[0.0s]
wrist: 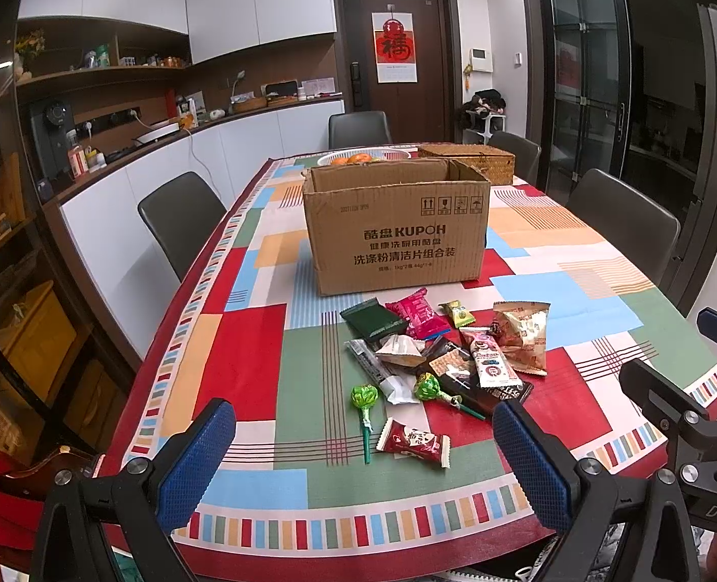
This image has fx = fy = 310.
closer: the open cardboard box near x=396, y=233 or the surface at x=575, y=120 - the open cardboard box near x=396, y=233
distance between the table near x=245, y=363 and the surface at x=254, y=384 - 4 centimetres
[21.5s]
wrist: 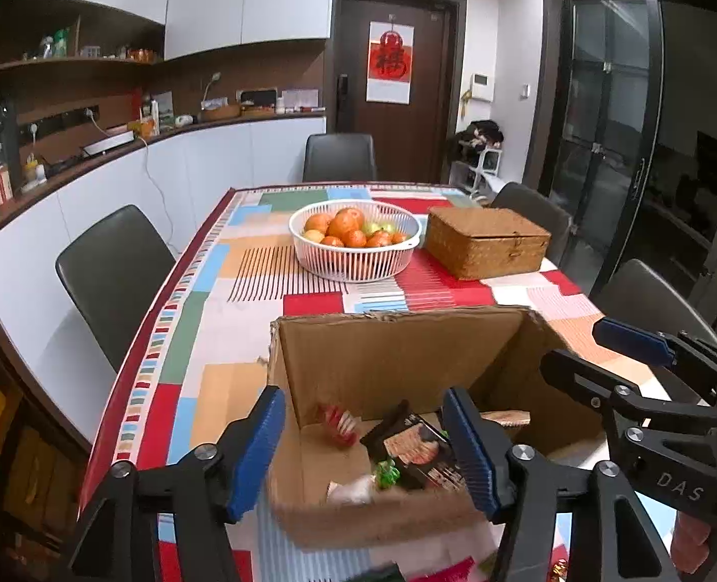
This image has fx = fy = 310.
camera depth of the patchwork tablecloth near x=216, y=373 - 37 centimetres
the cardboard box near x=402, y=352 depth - 26 centimetres
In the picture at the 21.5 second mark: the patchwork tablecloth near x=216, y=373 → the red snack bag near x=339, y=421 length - 19 centimetres
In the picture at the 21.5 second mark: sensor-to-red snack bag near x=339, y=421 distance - 28 centimetres
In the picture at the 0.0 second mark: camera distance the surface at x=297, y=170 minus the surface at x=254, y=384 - 75 centimetres
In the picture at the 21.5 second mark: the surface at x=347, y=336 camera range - 25 centimetres
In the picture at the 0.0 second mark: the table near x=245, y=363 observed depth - 35 centimetres
